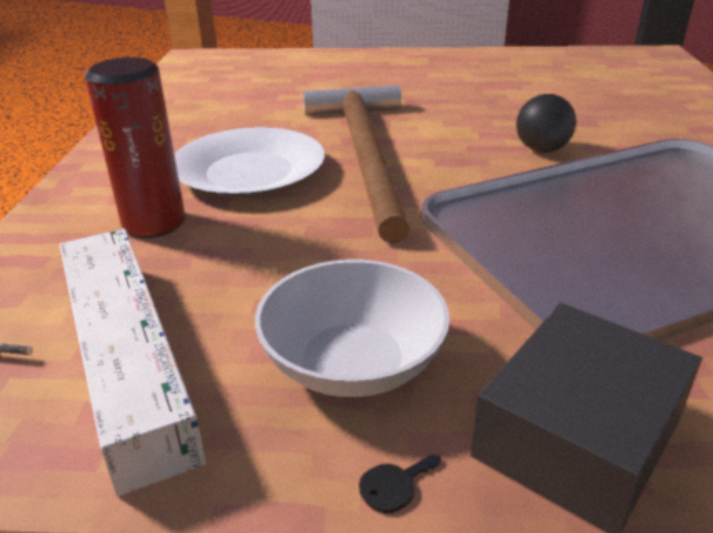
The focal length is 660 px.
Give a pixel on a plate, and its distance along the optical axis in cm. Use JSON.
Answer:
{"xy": [248, 160], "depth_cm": 64.4}

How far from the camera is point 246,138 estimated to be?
2.193ft

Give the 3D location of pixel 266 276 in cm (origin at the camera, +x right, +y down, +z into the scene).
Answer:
(-6.6, 0.7, 48.5)

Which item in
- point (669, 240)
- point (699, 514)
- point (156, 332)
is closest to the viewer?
point (699, 514)

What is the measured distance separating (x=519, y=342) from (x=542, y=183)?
222 millimetres

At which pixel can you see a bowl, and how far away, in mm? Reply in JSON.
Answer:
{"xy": [352, 327], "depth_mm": 429}

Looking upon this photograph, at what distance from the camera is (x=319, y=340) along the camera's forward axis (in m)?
0.42

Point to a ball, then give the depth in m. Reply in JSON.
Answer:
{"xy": [546, 123], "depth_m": 0.619}

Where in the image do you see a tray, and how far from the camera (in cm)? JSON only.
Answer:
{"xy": [624, 236], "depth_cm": 51.9}

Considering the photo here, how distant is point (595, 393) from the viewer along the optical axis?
12.61 inches

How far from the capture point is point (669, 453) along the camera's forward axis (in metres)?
0.35

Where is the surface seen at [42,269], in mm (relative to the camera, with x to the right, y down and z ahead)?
(-240, 2, 497)

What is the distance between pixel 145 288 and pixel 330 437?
0.15m

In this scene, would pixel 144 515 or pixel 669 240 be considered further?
pixel 669 240

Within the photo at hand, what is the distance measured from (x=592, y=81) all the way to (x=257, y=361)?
0.62 meters

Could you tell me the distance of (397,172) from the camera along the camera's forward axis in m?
0.62

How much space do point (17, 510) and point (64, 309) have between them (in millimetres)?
166

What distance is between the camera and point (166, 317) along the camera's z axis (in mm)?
446

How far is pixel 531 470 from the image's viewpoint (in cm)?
32.1

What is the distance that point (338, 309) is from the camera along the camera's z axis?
17.11 inches
